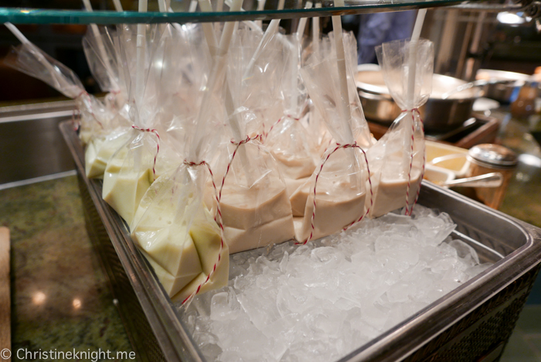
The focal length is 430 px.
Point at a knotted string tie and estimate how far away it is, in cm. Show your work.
Position in the image: (411, 161)
Endpoints: (410, 214), (416, 108)
Span in the image = sqrt((416 - 410)^2 + (214 - 108)^2) = 106 px
Actual span: about 12.8 cm
Distance from the camera = focal length * actual span / span in the image = 430 * 12.8 / 106 = 51.9 cm
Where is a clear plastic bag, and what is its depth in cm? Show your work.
Position in the image: (184, 184)
Endpoints: (184, 33), (184, 300)
Span in the image = 300 - 33 = 267 px
Actual span: about 23.7 cm
Distance from the camera = focal length * actual span / span in the image = 430 * 23.7 / 267 = 38.2 cm
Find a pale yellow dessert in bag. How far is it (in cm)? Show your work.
Position in the image: (179, 240)
Endpoints: (151, 187), (205, 289)
Span in the image = sqrt((205 - 151)^2 + (289 - 187)^2) = 115 px
Actual span: about 10.1 cm
Distance from the camera = focal length * actual span / span in the image = 430 * 10.1 / 115 = 37.8 cm
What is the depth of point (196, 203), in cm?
37.8
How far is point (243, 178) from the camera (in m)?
0.423
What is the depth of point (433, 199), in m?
0.544
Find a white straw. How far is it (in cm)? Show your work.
Position in the image: (413, 58)
Endpoints: (408, 108), (421, 8)
Span in the image = sqrt((421 - 408)^2 + (108 - 8)^2) = 101 px
Actual span: about 10.3 cm
Distance from the camera = focal length * actual span / span in the image = 430 * 10.3 / 101 = 43.9 cm
